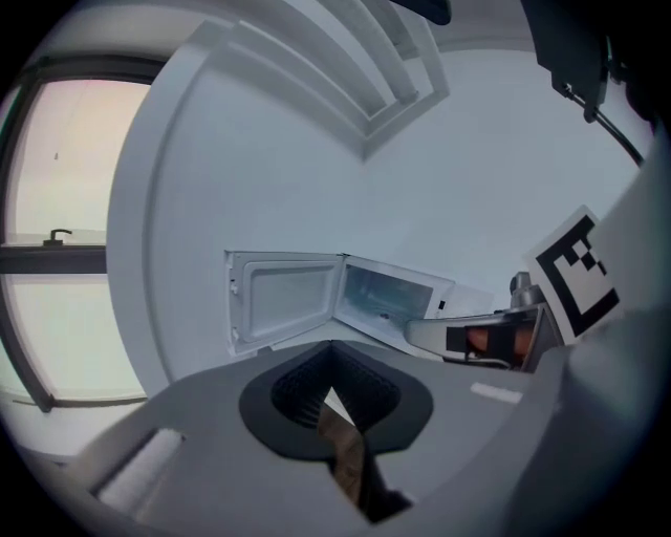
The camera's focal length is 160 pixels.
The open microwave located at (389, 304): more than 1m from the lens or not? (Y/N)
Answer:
N
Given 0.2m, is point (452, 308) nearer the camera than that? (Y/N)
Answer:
N
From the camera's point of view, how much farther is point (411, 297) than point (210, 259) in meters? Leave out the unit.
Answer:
0.216
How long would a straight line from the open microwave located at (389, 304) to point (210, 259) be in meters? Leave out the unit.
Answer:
0.721
